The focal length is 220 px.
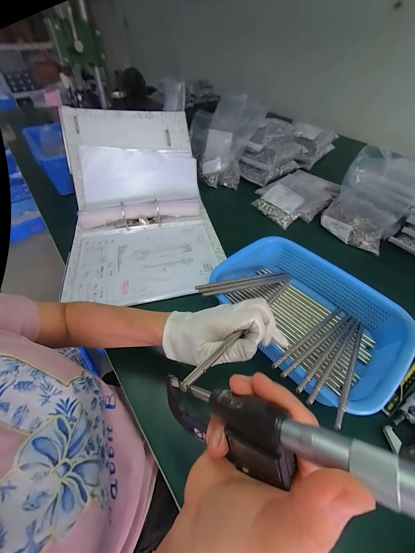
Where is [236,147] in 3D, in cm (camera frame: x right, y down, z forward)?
(8.9, -39.1, 67.0)

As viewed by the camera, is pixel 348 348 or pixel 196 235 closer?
pixel 348 348

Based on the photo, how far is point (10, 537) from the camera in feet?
0.45

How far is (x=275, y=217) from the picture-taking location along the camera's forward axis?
0.59 m

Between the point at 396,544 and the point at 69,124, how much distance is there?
917 millimetres

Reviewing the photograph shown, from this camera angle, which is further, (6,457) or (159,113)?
(159,113)

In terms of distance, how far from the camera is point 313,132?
0.74m

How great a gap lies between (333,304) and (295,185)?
36.4 cm

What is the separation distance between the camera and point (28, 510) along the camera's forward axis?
15.0 centimetres

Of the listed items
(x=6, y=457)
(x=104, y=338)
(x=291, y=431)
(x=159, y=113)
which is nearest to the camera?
(x=291, y=431)

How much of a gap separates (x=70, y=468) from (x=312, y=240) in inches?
24.97

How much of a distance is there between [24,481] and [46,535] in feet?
0.12

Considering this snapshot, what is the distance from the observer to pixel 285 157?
679 millimetres

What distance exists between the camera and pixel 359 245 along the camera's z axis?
0.53 metres

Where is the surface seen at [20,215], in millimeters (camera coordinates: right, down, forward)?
(-1096, -358, 1295)

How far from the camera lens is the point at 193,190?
1.953 feet

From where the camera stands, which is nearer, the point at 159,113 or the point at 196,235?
the point at 196,235

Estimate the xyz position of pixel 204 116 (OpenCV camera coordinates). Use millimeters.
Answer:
(-8, -520, 720)

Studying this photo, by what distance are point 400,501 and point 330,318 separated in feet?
1.09

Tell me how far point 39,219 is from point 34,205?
10.1 cm

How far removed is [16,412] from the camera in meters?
0.18

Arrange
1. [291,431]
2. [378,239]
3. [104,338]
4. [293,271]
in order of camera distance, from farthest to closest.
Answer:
[378,239] → [293,271] → [104,338] → [291,431]

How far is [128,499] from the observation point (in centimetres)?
28.5
